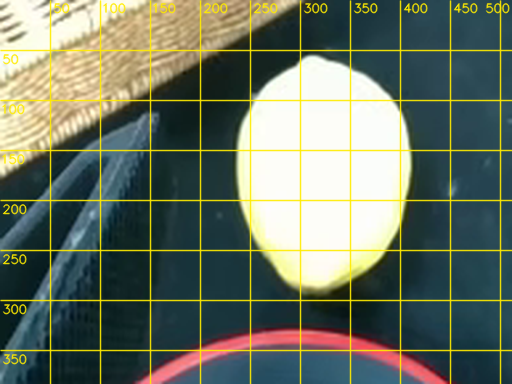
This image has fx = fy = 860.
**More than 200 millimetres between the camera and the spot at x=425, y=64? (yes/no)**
Yes

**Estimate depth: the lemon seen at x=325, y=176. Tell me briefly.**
Roughly 299 millimetres.

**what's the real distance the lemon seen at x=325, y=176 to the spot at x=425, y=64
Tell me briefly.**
Approximately 104 millimetres.

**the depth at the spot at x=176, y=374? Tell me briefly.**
283 millimetres, roughly.

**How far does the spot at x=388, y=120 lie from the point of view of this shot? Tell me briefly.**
Roughly 305 millimetres from the viewpoint.

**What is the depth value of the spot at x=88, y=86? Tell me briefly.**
340 millimetres or so.

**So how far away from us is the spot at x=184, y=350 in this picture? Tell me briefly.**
Looks like 328 millimetres.

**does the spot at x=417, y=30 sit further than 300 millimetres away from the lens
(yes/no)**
Yes

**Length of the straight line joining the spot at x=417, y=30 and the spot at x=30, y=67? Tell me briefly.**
Best guess: 168 millimetres.

